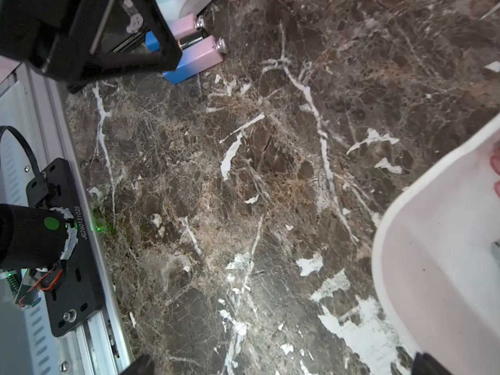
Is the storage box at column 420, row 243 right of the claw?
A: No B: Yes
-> B
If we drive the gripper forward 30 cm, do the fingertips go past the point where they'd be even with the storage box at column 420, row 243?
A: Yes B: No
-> A
